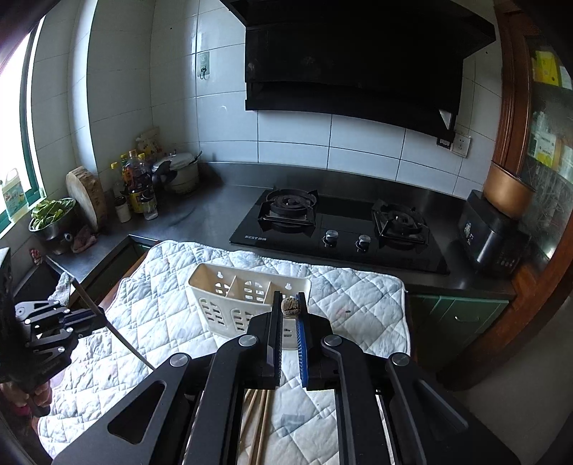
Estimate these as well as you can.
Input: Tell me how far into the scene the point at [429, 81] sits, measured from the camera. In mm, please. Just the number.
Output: 533
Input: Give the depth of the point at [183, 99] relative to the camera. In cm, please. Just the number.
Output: 86.6
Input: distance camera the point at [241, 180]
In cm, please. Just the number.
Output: 105.6
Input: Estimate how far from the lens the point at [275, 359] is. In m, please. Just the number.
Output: 0.079
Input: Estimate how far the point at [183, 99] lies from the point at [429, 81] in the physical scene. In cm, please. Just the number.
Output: 113.6
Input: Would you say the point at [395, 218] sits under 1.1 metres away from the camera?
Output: Yes.
